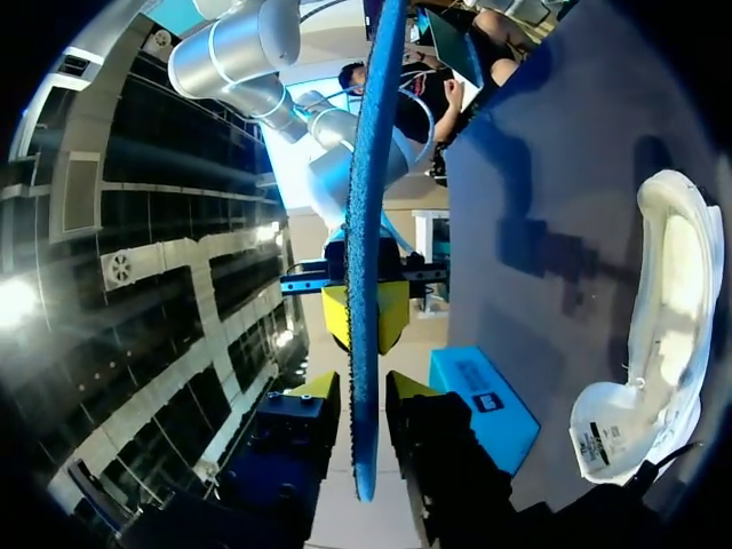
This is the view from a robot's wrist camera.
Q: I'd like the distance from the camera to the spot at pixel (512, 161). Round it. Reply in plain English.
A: 0.4 m or so.
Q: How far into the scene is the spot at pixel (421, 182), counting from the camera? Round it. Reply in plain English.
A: It's 1.9 m away.
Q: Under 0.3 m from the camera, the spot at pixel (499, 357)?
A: No.
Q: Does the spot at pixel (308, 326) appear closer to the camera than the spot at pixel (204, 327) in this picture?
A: Yes.
